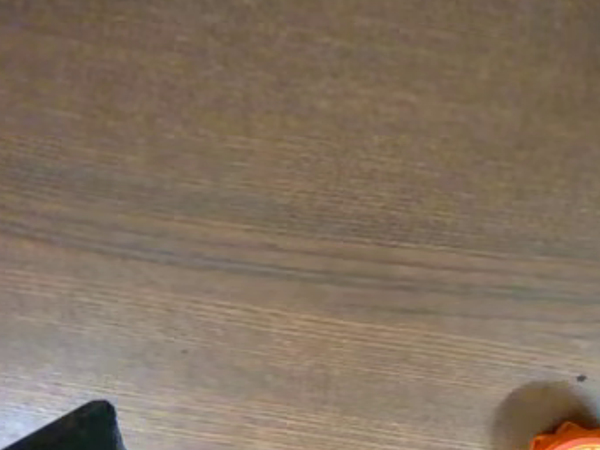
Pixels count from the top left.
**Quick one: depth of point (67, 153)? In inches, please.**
11 in or so.

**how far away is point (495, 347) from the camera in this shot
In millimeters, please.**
Close to 251 mm.

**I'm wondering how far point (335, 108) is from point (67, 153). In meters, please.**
Around 0.12 m, point to point.

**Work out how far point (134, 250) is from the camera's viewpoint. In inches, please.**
I'd estimate 11 in.

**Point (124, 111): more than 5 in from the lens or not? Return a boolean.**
True

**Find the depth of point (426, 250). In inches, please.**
Depth: 10 in.

